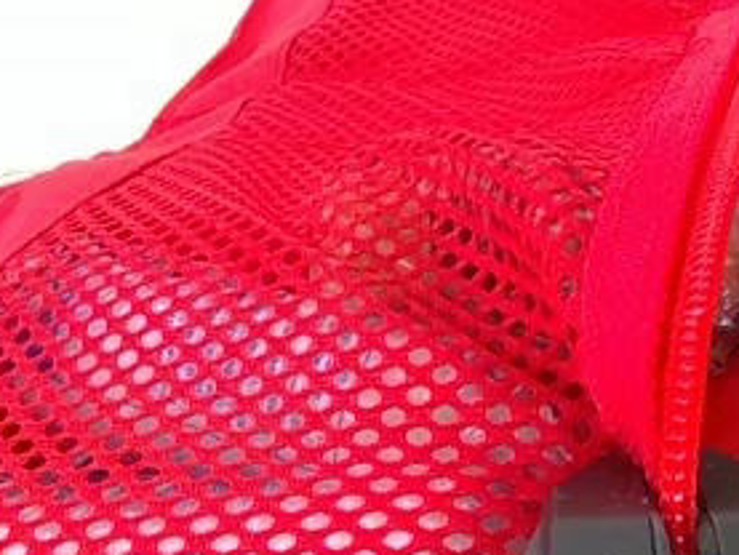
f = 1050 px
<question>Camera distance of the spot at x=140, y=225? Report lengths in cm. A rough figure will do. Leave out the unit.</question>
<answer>16</answer>
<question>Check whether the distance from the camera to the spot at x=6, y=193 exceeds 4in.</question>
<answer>yes</answer>
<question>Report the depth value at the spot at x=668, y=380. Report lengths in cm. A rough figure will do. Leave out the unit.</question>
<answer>8</answer>
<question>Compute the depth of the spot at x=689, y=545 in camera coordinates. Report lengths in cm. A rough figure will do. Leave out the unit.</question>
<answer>7</answer>
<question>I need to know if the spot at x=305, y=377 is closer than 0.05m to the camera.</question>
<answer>no</answer>
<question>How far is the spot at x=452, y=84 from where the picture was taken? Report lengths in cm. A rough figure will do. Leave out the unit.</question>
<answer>19</answer>
